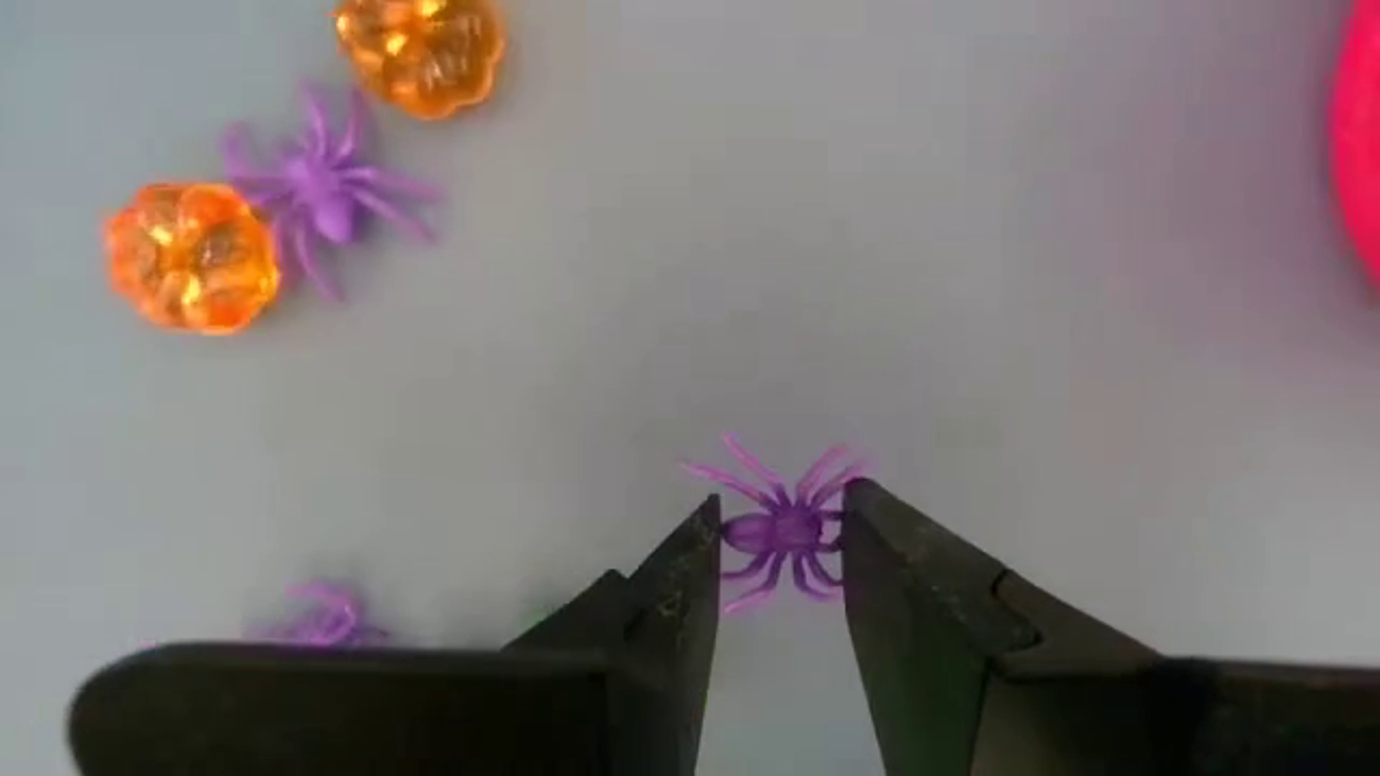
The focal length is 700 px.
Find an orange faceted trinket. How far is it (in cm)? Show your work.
Location: (188, 244)
Endpoints: (191, 184), (191, 330)
Span in the image = 330 - 184 = 146 px
Physical span ≈ 2.3 cm
Depth = focal length · physical span / span in the image = 700 · 2.3 / 146 = 11.0 cm
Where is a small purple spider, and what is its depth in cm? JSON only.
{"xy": [324, 184], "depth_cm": 11.0}
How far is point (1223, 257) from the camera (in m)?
0.123
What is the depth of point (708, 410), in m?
0.124
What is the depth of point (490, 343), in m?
0.120
